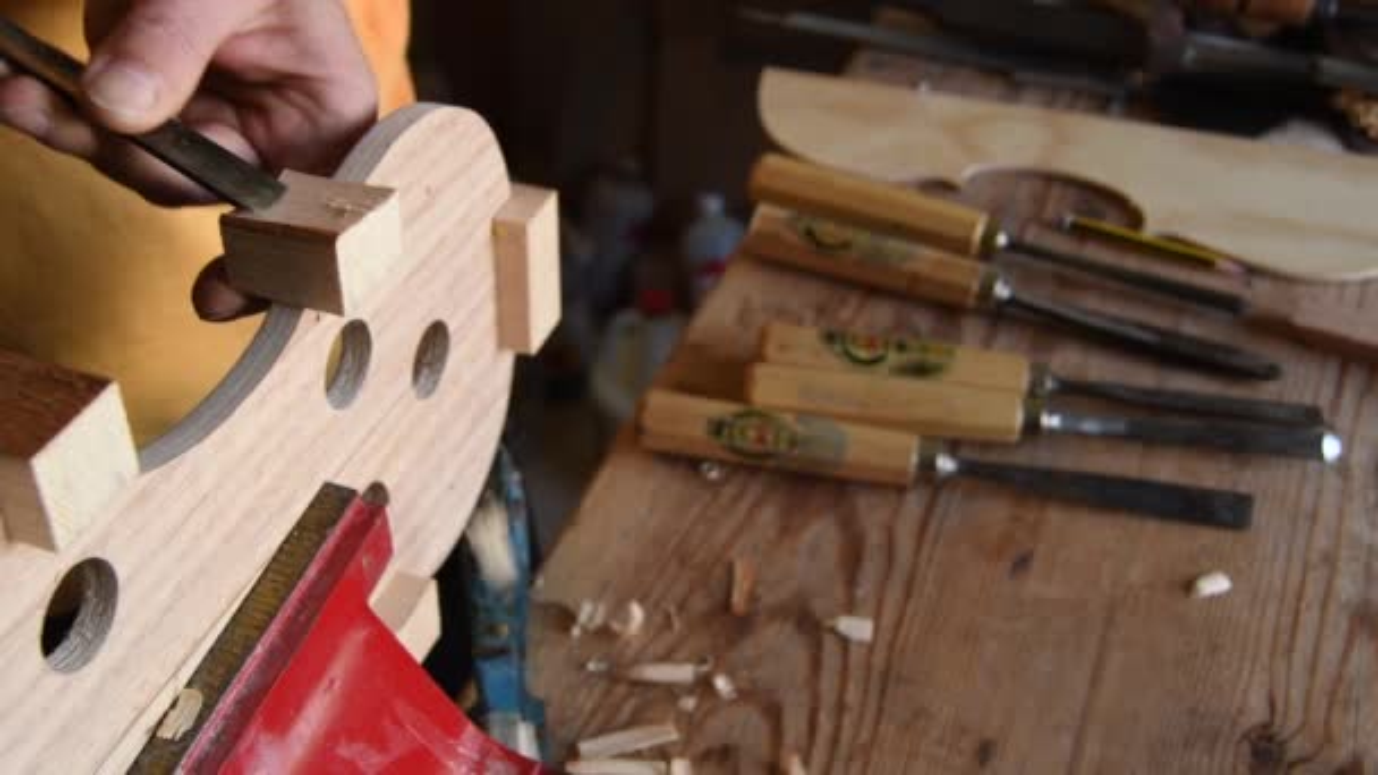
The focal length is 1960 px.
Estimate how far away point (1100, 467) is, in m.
0.83
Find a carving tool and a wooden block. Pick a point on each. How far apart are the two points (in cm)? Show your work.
Carving tool: pixel (903, 458), depth ≈ 80.6 cm
Wooden block: pixel (316, 245), depth ≈ 59.6 cm
Gap in the image plane ≈ 21.4 cm
Depth gap = 80.6 - 59.6 = 21.0 cm
Distance = √(gap in the image plane² + depth gap²) = √(21.4² + 21.0²) = 30.0 cm
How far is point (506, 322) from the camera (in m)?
0.73
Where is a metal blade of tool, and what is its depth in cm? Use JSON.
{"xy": [1113, 492], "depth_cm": 81.1}
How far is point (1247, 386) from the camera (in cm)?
87.7
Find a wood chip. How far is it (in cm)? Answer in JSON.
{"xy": [628, 742], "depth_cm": 71.9}
